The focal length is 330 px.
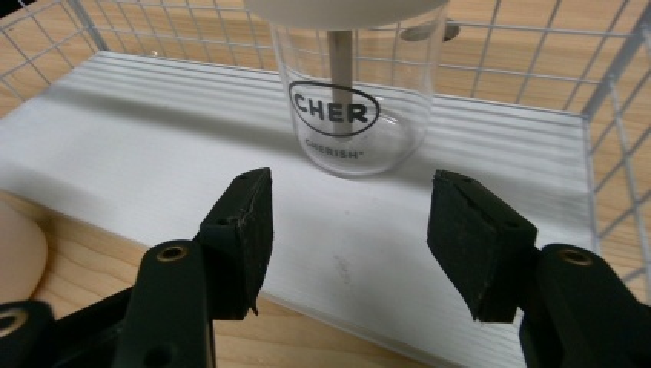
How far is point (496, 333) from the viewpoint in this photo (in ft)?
0.398

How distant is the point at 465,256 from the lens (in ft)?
0.283

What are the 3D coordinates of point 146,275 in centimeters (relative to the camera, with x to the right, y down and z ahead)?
(-3.4, 1.7, 6.3)

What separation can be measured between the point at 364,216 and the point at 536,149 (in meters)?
0.099

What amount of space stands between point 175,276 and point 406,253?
10.5 cm

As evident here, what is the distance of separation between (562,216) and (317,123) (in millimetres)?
117

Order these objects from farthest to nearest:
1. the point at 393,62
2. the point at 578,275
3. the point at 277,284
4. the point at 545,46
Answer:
the point at 545,46, the point at 277,284, the point at 393,62, the point at 578,275

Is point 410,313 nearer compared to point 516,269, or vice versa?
point 516,269

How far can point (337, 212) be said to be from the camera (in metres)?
0.163

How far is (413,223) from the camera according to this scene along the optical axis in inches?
6.06

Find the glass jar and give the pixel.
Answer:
(355, 92)

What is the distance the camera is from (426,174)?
17.1 cm

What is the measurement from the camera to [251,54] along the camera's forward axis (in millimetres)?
300

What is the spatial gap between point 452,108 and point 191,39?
268 mm

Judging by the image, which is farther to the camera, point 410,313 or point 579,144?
point 579,144

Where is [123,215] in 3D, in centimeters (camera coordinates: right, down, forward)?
(-10.9, 1.7, 18.0)

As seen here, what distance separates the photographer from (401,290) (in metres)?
0.135

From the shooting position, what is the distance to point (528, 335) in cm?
7.1
